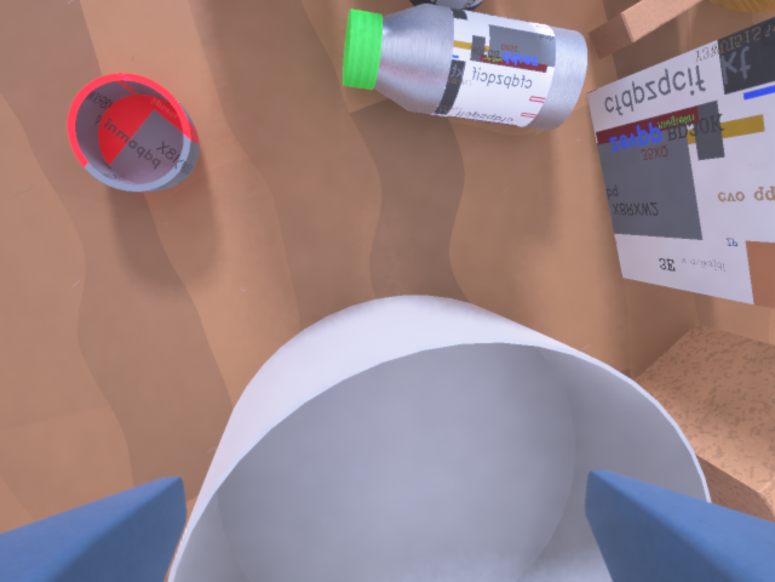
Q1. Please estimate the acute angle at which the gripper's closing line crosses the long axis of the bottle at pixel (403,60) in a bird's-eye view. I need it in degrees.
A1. 6°

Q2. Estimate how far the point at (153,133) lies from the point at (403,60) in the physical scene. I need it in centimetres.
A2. 11.5 centimetres

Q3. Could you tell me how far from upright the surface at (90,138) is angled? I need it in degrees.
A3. 3°

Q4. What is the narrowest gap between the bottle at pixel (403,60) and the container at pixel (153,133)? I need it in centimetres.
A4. 6.8 centimetres

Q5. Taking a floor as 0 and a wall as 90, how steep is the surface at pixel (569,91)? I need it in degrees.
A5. 26°

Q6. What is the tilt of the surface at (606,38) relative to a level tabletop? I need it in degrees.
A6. 90°

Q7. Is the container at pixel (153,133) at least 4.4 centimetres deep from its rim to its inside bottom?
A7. No

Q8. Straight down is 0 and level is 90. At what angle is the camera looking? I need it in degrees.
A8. 14°

